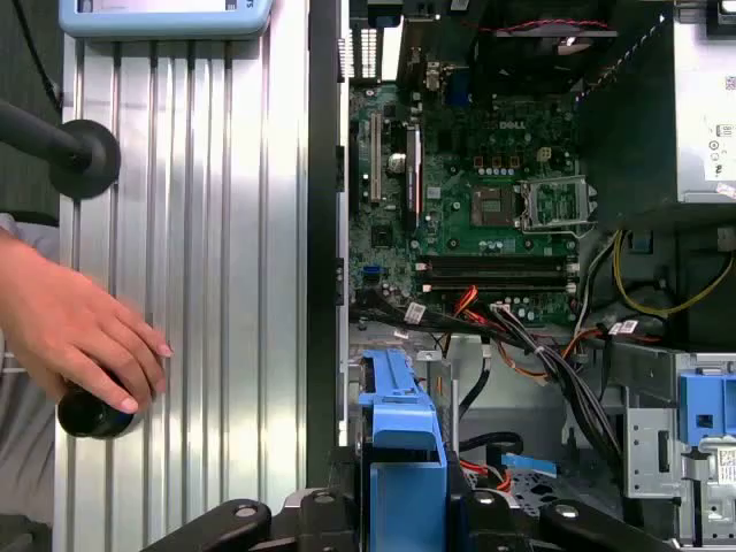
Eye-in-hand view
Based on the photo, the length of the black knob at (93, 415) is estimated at 6 cm.
